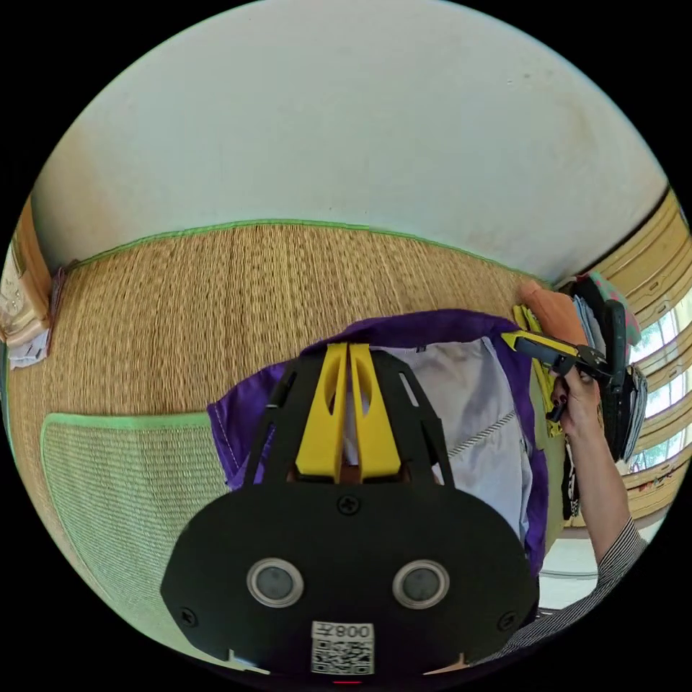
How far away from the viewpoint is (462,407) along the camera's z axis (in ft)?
0.73

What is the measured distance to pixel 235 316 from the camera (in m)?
0.19

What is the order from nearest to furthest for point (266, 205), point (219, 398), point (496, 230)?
point (219, 398) → point (266, 205) → point (496, 230)

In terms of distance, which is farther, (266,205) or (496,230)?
(496,230)

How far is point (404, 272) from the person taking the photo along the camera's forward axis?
29.3cm

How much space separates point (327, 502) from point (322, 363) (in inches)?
2.70

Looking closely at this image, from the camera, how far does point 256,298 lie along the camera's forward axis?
20.6 centimetres

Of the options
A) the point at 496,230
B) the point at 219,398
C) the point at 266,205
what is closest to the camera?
the point at 219,398

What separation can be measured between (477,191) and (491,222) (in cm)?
11.1

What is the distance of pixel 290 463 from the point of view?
0.204ft

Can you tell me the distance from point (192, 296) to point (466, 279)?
1.523 ft

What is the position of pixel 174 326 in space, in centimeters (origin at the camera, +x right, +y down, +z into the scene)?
(-18.5, -2.8, 16.6)

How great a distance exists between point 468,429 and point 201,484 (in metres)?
0.29

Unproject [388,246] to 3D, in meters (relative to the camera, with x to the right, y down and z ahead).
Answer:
(0.064, -0.172, 0.300)

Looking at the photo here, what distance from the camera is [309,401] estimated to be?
0.279 ft

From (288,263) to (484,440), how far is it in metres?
0.33

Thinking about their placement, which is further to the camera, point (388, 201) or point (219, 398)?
point (388, 201)

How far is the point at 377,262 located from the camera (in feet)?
0.92

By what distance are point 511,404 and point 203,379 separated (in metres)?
0.39

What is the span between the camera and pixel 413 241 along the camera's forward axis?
330mm

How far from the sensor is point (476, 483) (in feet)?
0.63

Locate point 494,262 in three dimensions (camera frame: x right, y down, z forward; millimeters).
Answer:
(420, -264, 464)

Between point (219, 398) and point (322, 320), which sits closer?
point (219, 398)
